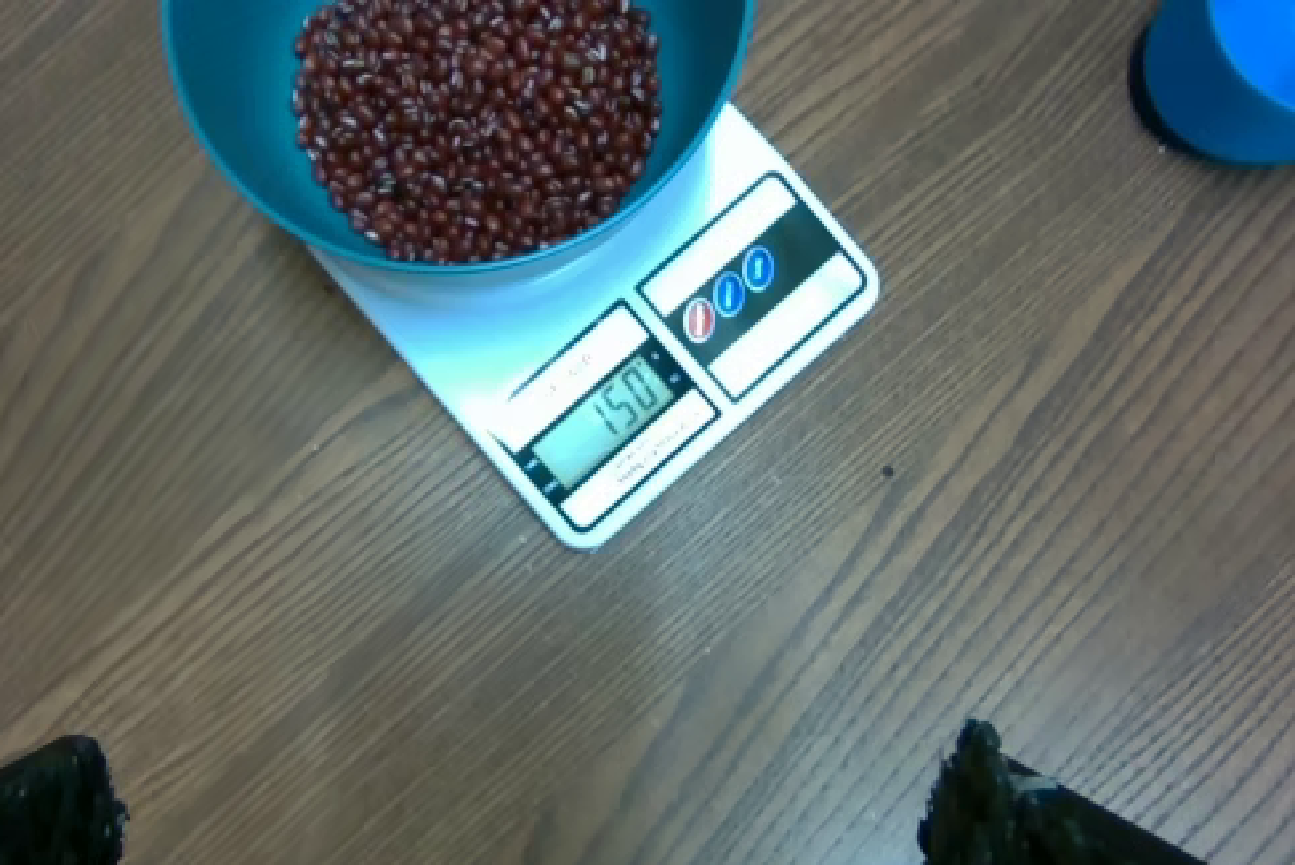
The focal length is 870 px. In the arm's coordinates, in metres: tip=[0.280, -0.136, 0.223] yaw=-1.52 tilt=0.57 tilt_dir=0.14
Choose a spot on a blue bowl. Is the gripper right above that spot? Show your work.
Blue bowl: pixel (230, 38)
Spot straight below the gripper: (567, 640)
Gap right in the image ≈ -0.104 m
Gap up in the image ≈ 0.191 m
Image right, in the arm's axes = (cos(yaw), sin(yaw)) = (cos(-1.52), sin(-1.52)) = (0.051, -0.999)
Image up, in the arm's axes = (-sin(yaw), cos(yaw)) = (0.999, 0.051)
Move = gap right × image right + gap up × image up = -0.104 × (0.051, -0.999) + 0.191 × (0.999, 0.051) = (0.186, 0.114) m
Goal = tip + move = (0.280, -0.136) + (0.186, 0.114) = (0.466, -0.022) m
Distance to move = √(0.186² + 0.114²) = 0.218 m
Lined up (within 0.02 m)? 0.218 ≥ 0.02, so no
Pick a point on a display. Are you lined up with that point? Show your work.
Display: pixel (631, 397)
Spot straight below the gripper: (567, 640)
Gap right in the image ≈ 0.024 m
Gap up in the image ≈ 0.089 m
Image right, in the arm's axes = (cos(yaw), sin(yaw)) = (cos(-1.52), sin(-1.52)) = (0.051, -0.999)
Image up, in the arm's axes = (-sin(yaw), cos(yaw)) = (0.999, 0.051)
Move = gap right × image right + gap up × image up = 0.024 × (0.051, -0.999) + 0.089 × (0.999, 0.051) = (0.090, -0.019) m
Goal = tip + move = (0.280, -0.136) + (0.090, -0.019) = (0.370, -0.155) m
Distance to move = √(0.090² + (-0.019)²) = 0.092 m
Lined up (within 0.02 m)? 0.092 ≥ 0.02, so no
